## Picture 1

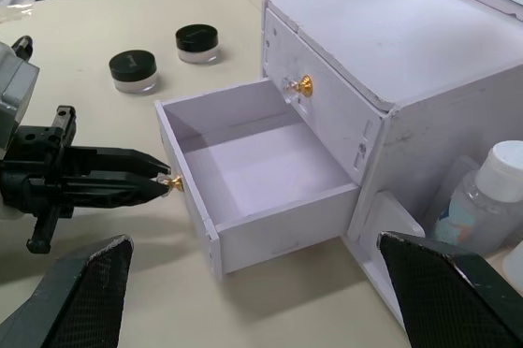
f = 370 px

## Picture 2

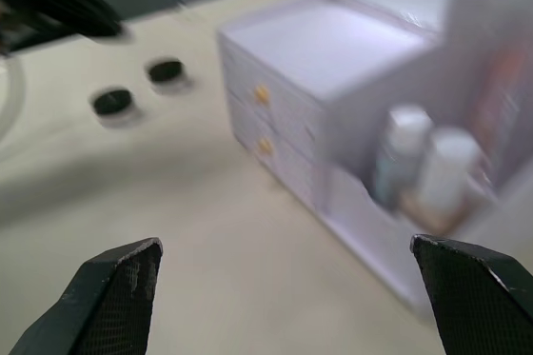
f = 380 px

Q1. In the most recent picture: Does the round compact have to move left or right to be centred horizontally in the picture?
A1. right

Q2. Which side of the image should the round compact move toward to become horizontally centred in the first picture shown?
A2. right

